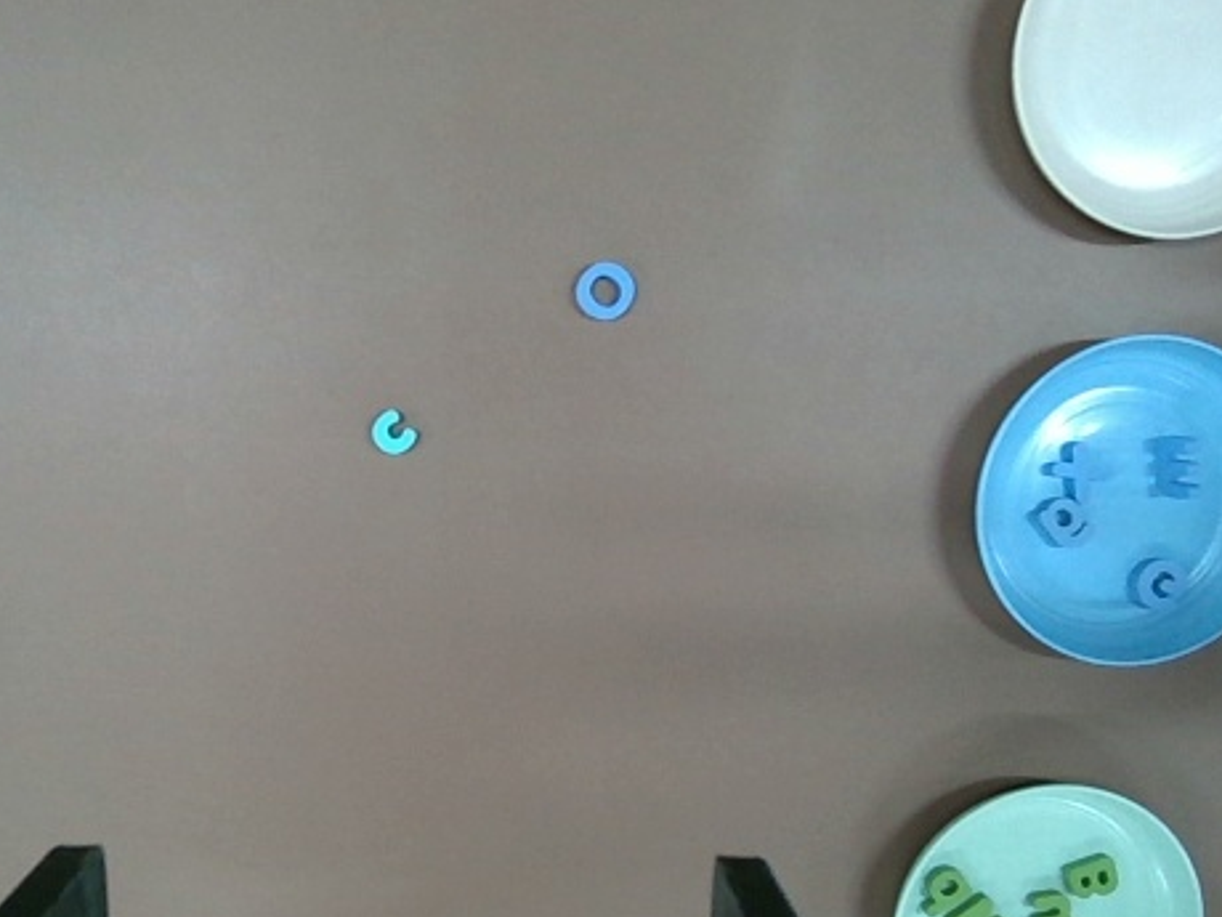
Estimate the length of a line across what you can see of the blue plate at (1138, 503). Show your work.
True span ≈ 19.6 cm
Edges: (1139, 338), (1139, 663)
Apparent span = 663 - 338 = 325 px
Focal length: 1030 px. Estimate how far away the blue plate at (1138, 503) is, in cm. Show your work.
Distance = focal length · true span / apparent span = 1030 · 19.6 / 325 = 62.1 cm
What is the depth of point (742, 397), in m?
0.616
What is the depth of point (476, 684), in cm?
63.3
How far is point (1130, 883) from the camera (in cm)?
65.4
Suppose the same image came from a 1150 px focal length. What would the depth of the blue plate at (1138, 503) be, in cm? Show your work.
Distance = focal length · true span / apparent span = 1150 · 19.6 / 325 = 69.4 cm
